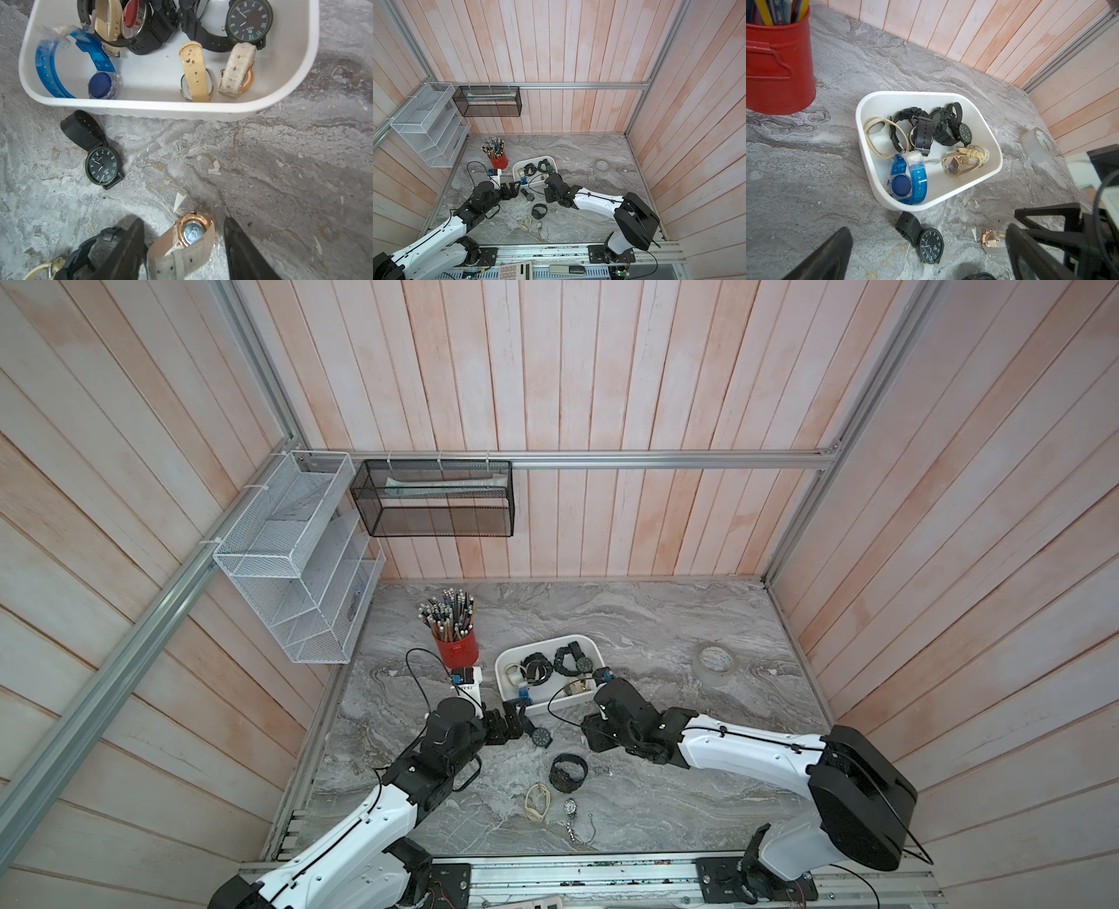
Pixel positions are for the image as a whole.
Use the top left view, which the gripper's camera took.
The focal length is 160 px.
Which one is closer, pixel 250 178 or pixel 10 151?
pixel 250 178

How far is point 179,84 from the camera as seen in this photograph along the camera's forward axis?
18.1cm

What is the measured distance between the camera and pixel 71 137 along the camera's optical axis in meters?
0.17

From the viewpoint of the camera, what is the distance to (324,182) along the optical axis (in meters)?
0.14

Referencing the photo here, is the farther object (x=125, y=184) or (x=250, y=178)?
(x=125, y=184)

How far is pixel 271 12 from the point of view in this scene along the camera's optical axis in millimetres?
134

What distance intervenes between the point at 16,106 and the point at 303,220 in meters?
0.39

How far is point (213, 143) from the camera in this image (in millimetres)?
167

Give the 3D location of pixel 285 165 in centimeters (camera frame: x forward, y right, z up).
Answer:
(15.1, 9.5, -2.2)

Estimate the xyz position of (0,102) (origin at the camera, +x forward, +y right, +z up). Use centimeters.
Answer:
(23.8, -28.6, 5.5)

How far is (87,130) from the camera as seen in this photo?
170 mm

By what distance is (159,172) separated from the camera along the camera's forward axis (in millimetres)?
173

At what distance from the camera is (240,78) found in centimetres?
12.5

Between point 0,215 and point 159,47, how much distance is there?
289mm

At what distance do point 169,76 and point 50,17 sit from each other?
0.430 feet

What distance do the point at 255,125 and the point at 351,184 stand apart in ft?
0.30

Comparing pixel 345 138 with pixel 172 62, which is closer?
pixel 345 138
